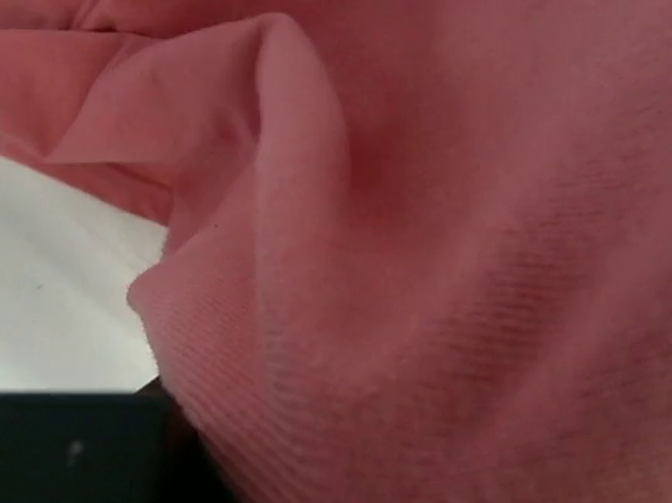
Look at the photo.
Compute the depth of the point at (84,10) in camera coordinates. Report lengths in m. 0.257
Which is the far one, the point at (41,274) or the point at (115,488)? point at (41,274)
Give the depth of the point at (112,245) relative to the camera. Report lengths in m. 0.311
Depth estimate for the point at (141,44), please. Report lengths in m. 0.256
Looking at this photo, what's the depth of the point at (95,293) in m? 0.318
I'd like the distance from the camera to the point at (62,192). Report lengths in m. 0.299
